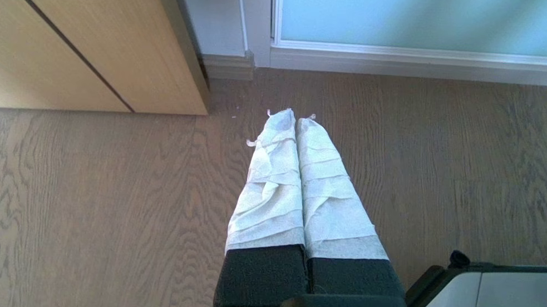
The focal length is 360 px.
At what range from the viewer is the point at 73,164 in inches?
29.17

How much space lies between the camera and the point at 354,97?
80.0 cm

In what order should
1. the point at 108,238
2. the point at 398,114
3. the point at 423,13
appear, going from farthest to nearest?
the point at 398,114 > the point at 108,238 > the point at 423,13

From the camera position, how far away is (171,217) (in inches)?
28.30

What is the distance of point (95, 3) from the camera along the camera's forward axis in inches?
16.19

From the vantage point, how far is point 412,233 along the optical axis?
28.59 inches

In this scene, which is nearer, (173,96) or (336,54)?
(173,96)

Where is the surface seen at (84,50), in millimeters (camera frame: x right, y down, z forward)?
(-278, -152, 514)

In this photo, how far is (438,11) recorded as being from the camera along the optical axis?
63.1 cm

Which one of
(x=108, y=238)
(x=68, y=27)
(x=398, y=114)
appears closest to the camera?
(x=68, y=27)

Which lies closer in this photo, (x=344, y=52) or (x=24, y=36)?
(x=24, y=36)

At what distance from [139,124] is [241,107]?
0.222 m

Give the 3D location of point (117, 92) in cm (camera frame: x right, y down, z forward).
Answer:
(-29.1, -11.3, 65.9)

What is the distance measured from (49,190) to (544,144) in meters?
1.042

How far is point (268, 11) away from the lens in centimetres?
61.9

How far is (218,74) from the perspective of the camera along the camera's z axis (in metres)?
0.786

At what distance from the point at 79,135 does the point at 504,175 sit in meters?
0.896

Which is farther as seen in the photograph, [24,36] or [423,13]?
[423,13]

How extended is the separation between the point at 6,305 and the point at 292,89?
0.708 m

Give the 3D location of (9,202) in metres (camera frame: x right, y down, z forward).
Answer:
(-0.541, 0.101, 0.717)

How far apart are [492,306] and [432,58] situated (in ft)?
1.640

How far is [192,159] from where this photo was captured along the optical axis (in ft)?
2.464

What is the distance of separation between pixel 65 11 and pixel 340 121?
21.47 inches
